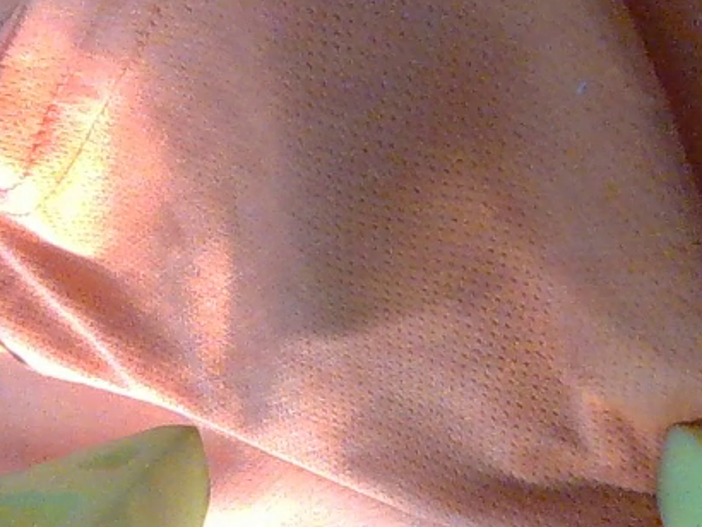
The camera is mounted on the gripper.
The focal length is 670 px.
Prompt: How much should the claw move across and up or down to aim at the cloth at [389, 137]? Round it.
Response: Left 0.01 metres, then up 0.04 metres.

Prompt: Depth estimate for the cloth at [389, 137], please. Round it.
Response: Roughly 0.09 metres.

